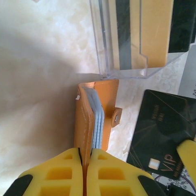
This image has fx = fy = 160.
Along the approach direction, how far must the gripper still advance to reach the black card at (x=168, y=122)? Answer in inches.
2.3 inches.
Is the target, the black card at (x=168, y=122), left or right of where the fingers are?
Right.
